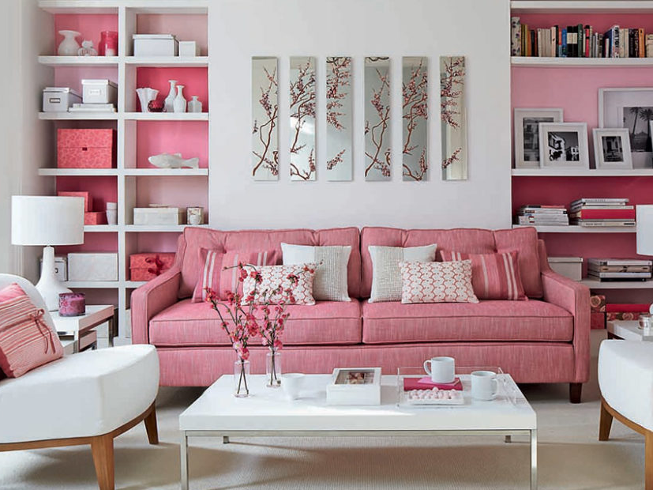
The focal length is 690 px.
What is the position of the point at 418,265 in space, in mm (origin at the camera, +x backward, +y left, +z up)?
(-3954, -529, -116)

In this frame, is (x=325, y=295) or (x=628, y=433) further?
(x=325, y=295)

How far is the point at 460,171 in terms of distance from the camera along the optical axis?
4737mm

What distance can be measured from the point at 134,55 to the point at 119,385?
2959 millimetres

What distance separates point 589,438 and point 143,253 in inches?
133

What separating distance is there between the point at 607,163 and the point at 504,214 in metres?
0.85

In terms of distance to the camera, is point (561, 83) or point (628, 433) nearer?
point (628, 433)

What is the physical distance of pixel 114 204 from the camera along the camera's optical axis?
4.96m

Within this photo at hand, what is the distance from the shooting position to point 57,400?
249cm

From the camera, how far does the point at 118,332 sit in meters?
4.93

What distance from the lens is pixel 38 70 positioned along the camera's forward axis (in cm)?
489

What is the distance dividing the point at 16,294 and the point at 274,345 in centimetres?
108

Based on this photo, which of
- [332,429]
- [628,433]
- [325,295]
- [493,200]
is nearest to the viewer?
[332,429]

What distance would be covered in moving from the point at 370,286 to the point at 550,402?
1.25 metres

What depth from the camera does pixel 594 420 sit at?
3.32 m

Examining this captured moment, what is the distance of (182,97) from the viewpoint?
4.91 metres

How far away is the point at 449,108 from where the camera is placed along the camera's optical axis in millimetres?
4734

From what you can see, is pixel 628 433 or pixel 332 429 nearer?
pixel 332 429

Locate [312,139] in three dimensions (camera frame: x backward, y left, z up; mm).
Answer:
(-4778, 96, 729)

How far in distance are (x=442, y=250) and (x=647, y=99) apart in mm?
2091

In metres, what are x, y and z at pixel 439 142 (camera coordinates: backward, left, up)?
(-4.75, -0.78, 0.71)

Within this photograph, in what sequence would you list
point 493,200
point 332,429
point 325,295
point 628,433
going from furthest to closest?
point 493,200, point 325,295, point 628,433, point 332,429

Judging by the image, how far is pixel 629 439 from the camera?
9.86 ft
